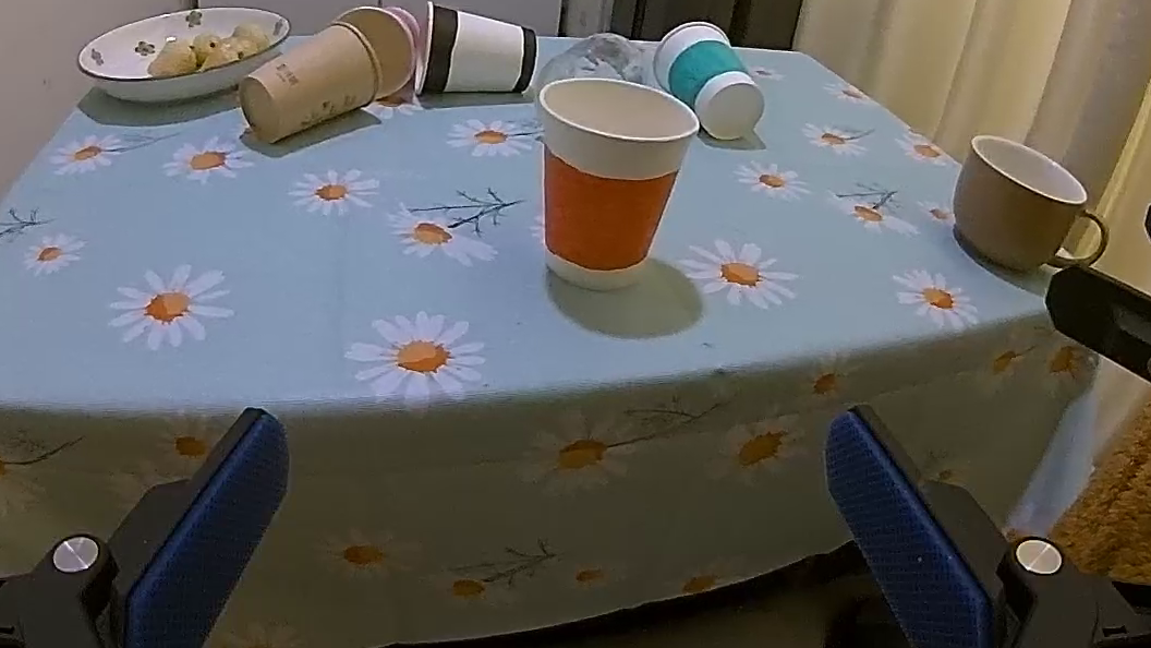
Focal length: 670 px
**Question:** To carry something from the brown paper cup located at (x=330, y=71) over to the brown mug, which direction in the camera image does the arm travel, right or left?
**Answer:** right

**Question:** Which appears later when sweeping across the photo from right to left, the brown paper cup located at (x=330, y=71) or the orange-banded cup located at (x=615, y=141)?
**Answer:** the brown paper cup

**Question:** If the picture were reflected across its vertical centre line, is the orange-banded cup located at (x=615, y=141) then to the left or right of the brown mug?
**Answer:** right

**Question:** In a camera coordinate system whose z axis points into the scene, would the brown paper cup located at (x=330, y=71) sit at a lower z than the orange-banded cup located at (x=615, y=141)?
**Answer:** no

**Question:** By the rule that equal-sized things look smaller with distance, which of two equal-sized objects at these positions would seem largest, the brown paper cup located at (x=330, y=71) or the orange-banded cup located at (x=615, y=141)?
**Answer:** the orange-banded cup

